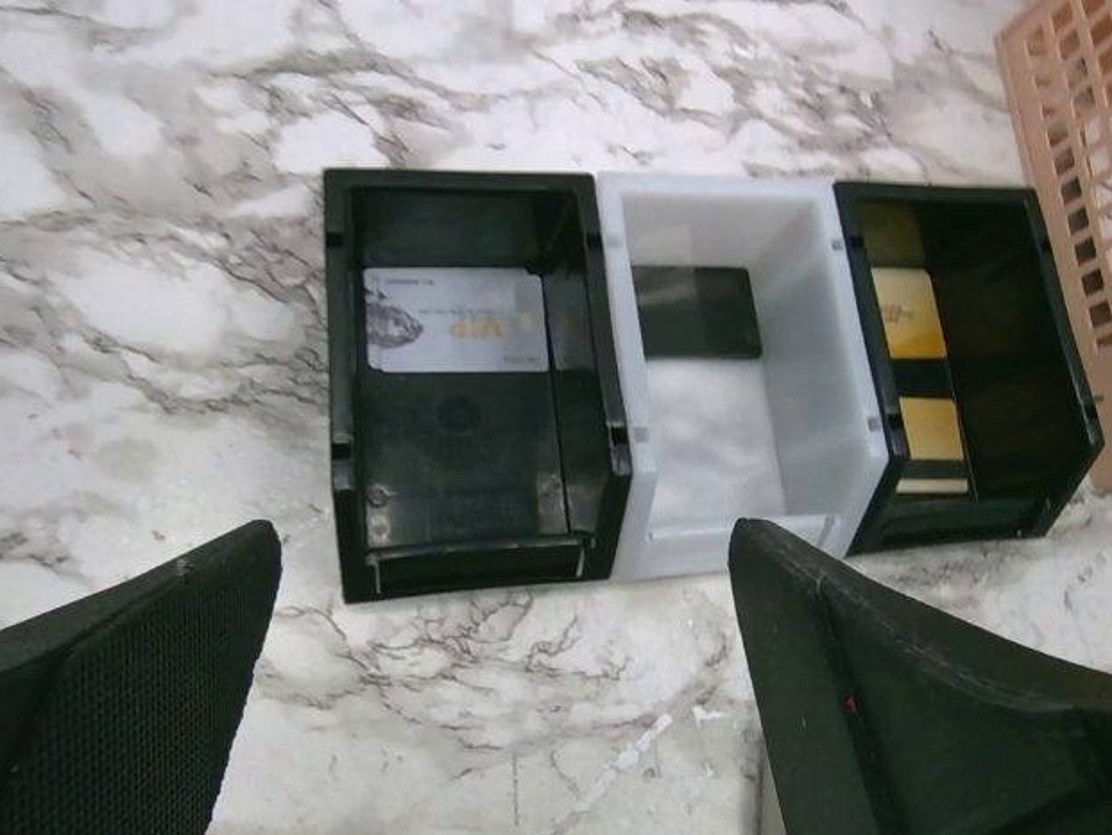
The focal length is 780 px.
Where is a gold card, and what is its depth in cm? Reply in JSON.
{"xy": [901, 285], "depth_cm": 46.1}
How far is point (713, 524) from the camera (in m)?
0.359
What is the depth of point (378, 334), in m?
0.391
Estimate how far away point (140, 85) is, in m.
0.401
